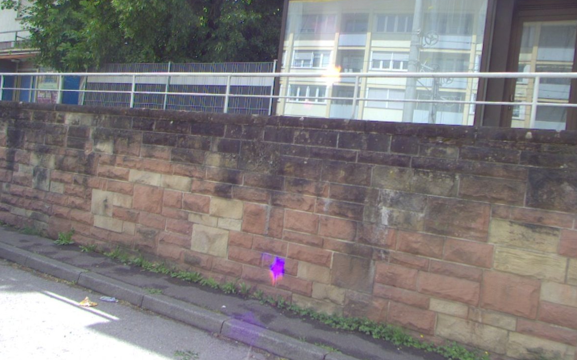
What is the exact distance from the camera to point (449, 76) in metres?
4.28

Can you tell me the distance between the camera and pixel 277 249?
491cm

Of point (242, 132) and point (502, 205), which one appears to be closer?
point (502, 205)

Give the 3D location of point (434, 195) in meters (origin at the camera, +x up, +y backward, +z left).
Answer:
(-0.13, -4.17, -1.24)

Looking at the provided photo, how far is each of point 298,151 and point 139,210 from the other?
233cm

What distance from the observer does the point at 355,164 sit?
4515 millimetres

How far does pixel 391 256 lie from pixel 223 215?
1930 millimetres

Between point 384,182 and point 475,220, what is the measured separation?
2.73ft

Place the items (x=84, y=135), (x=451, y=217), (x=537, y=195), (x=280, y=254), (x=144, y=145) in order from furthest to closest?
1. (x=84, y=135)
2. (x=144, y=145)
3. (x=280, y=254)
4. (x=451, y=217)
5. (x=537, y=195)

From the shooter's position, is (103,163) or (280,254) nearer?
(280,254)

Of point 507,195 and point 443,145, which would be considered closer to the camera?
point 507,195

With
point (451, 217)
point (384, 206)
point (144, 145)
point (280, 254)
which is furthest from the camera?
point (144, 145)

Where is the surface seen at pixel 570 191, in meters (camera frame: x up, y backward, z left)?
(-0.08, -3.64, -2.10)

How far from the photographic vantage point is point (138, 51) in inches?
423

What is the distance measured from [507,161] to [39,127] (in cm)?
629

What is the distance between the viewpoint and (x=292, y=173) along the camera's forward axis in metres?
4.83

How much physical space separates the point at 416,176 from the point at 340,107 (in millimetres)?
3900

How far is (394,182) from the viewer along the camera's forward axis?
435cm

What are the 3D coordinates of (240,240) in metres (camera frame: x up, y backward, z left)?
(-0.62, -5.13, 0.51)

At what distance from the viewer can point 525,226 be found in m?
3.80

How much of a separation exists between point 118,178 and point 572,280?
5.02 metres

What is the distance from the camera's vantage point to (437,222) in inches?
162

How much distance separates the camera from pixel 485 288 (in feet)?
12.9
